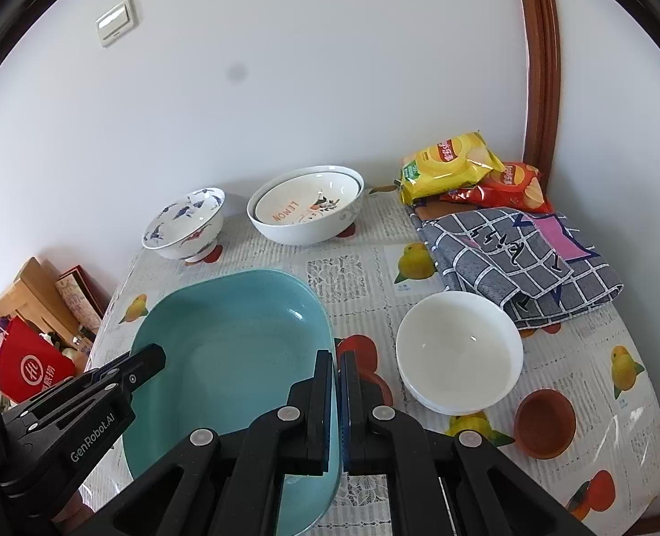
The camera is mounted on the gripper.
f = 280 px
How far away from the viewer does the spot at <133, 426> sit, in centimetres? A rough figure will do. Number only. 12
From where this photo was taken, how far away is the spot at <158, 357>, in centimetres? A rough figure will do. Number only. 15
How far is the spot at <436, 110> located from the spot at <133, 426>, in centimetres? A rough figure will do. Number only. 63
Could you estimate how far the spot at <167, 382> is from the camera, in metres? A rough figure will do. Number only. 0.15
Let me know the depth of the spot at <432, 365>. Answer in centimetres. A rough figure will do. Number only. 26
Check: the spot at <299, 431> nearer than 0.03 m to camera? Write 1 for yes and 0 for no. 0
